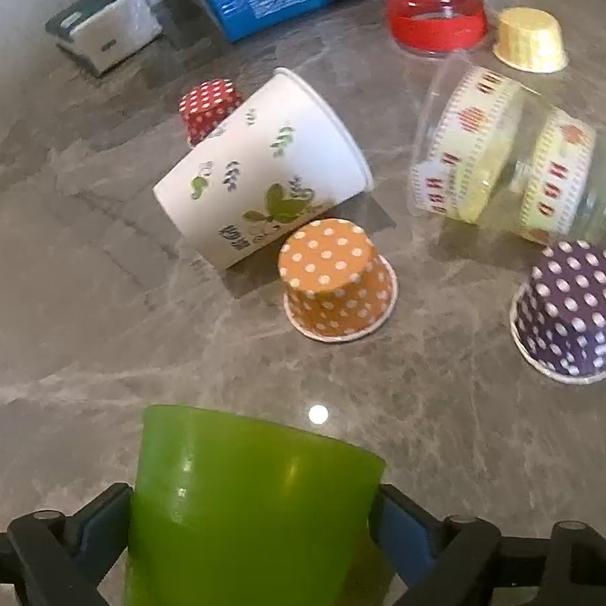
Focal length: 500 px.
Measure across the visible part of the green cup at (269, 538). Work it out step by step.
Real size ≈ 5.6 cm
Edges: (131, 518), (356, 551)
Size in pixels = √((356 − 131)² + (551 − 518)²) = 227 px
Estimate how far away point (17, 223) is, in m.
0.344
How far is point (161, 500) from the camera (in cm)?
11.2
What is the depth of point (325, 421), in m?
0.187
